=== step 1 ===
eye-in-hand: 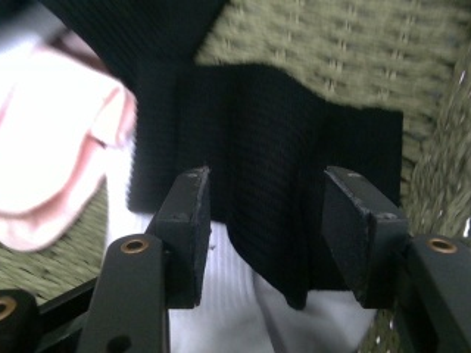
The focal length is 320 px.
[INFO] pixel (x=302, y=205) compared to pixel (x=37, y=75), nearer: Pixel (x=302, y=205).
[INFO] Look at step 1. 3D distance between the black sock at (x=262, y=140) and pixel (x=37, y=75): 11.3 centimeters.
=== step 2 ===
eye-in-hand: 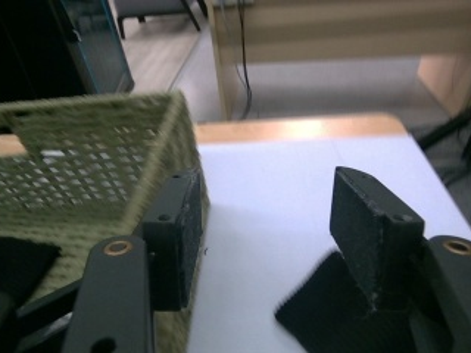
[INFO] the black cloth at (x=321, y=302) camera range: 21.9 centimeters.
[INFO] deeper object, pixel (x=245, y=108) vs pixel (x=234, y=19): Pixel (x=245, y=108).
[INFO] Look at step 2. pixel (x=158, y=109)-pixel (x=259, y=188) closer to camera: Pixel (x=158, y=109).
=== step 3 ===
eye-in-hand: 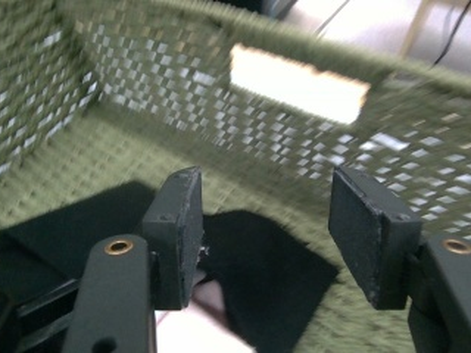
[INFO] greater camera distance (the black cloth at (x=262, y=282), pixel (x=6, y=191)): Pixel (x=6, y=191).
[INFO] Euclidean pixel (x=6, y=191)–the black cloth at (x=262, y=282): 20.5 centimeters.
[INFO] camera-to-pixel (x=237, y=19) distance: 16.7 centimeters.
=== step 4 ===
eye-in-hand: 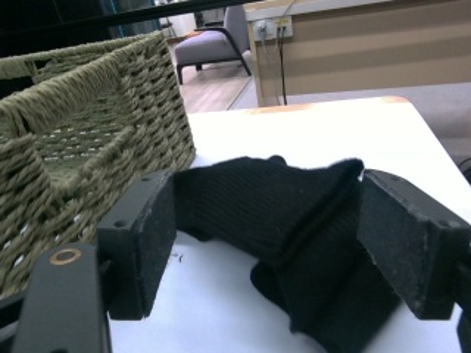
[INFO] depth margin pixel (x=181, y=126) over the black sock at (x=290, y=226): 15.9 centimeters.
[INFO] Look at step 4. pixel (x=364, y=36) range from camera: 132.0 centimeters.
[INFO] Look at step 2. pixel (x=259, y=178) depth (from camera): 33.2 centimeters.
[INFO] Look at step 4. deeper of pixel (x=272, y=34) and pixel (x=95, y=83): Pixel (x=272, y=34).
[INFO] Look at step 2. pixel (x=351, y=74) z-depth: 207.0 centimeters.
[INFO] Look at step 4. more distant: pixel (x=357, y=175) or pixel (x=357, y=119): Pixel (x=357, y=119).
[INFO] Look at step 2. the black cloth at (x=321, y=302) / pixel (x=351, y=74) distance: 211.7 centimeters.
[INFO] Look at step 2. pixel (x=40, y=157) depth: 27.7 centimeters.
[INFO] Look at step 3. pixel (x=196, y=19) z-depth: 18.0 centimeters.
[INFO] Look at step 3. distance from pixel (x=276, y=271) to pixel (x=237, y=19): 13.8 centimeters.
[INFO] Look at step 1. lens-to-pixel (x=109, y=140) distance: 15.7 centimeters.
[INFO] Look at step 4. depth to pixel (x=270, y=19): 135.8 centimeters.
